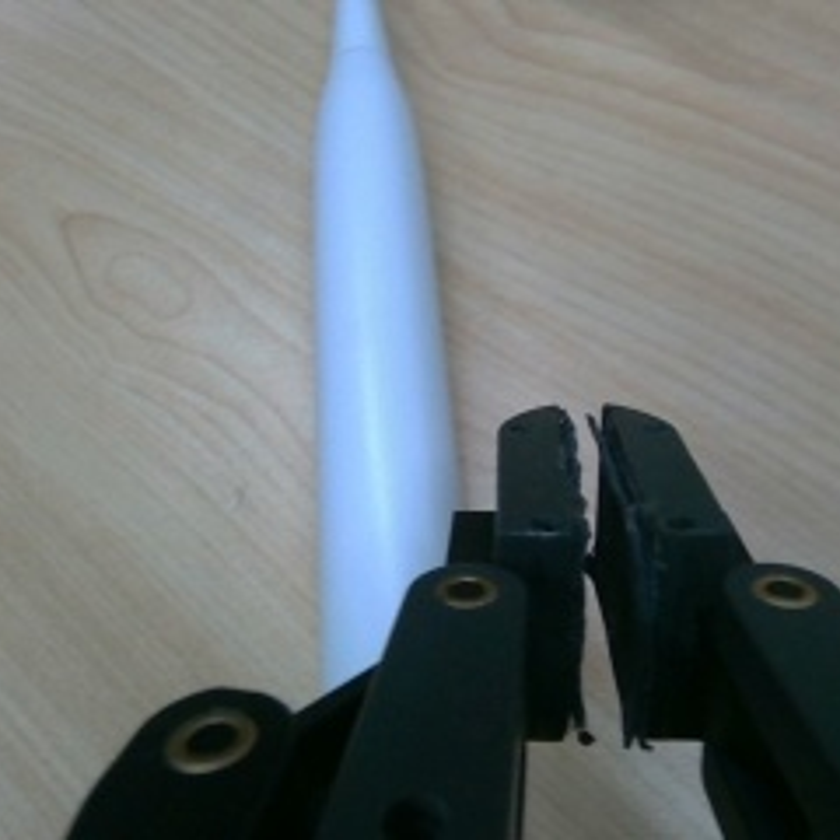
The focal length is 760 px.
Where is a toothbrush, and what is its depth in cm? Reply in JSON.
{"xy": [379, 351], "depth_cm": 14.8}
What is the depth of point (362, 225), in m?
0.16
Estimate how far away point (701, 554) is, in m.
0.07
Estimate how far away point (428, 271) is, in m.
0.16
